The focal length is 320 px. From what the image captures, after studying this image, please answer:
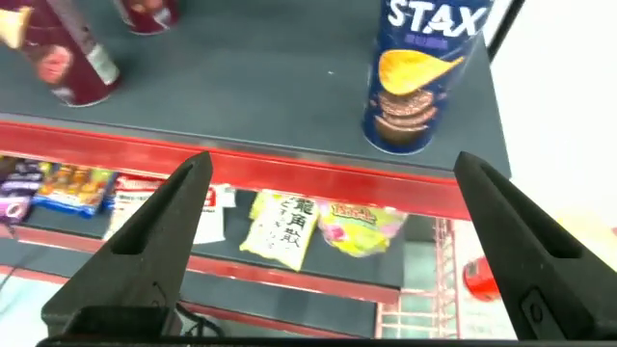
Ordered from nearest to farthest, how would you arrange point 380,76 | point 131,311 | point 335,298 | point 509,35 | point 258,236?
point 131,311 → point 380,76 → point 509,35 → point 258,236 → point 335,298

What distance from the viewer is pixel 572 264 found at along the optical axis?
0.074 metres

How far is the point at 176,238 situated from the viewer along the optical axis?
9.4cm

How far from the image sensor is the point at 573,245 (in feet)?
0.259

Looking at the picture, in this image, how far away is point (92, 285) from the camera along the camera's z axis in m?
0.069

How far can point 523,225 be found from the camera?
3.33 inches

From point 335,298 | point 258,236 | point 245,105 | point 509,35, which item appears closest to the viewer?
point 245,105

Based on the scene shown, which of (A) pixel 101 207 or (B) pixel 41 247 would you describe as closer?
(A) pixel 101 207

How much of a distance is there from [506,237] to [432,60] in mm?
133

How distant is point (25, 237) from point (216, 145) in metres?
0.751

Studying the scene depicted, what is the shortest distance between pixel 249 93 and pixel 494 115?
0.235 metres

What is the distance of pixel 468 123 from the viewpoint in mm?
287

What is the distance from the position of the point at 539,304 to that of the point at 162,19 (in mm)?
439

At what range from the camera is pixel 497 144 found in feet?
0.906

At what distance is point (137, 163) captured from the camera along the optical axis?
31.7cm

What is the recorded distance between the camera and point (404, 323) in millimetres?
993

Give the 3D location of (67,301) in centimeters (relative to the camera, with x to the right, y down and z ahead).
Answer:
(-4.9, 2.6, 6.6)

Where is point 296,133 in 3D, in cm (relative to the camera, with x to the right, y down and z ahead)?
(-1.0, -3.5, 29.3)

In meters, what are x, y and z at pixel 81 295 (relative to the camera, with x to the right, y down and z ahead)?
(-0.047, 0.026, 0.067)

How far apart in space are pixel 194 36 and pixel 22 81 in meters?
0.194

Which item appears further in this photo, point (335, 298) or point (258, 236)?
point (335, 298)

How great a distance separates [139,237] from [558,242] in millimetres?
108

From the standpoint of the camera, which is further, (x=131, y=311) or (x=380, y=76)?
(x=380, y=76)
